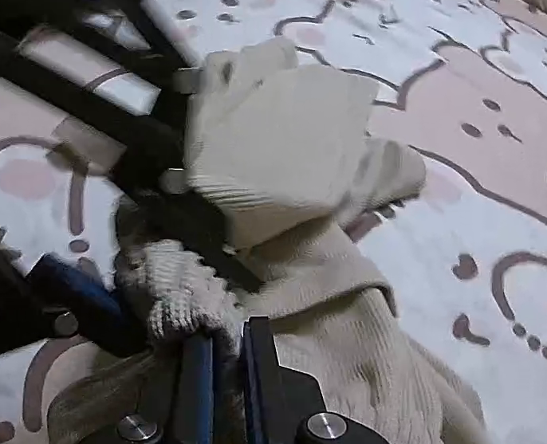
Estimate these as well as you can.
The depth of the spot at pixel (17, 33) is 0.100 meters.
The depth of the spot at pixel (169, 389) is 0.092 meters.
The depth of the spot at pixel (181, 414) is 0.081 meters.
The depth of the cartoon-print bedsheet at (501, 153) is 0.470 meters.
